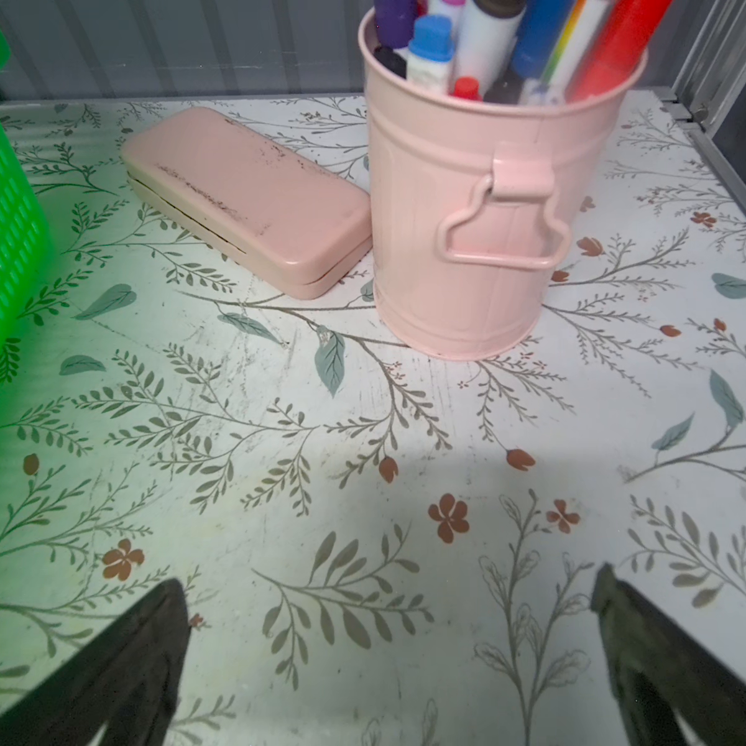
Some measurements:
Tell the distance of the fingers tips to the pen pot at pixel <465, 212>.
Distance from the fingertips to the pen pot at pixel <465, 212>: 11.3 cm.
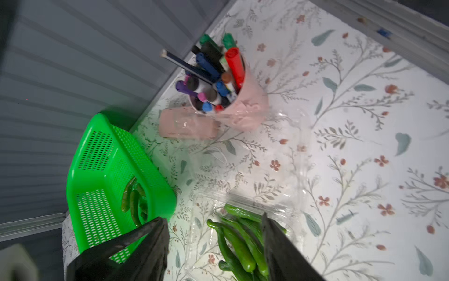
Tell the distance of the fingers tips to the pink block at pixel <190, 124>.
Distance from the fingertips to the pink block at pixel <190, 124>: 26.6 cm.
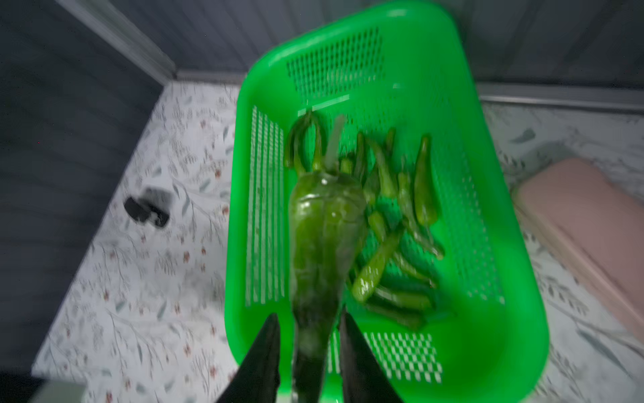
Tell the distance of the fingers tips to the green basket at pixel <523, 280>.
Distance from the fingertips to the green basket at pixel <523, 280>: 15.9 cm.
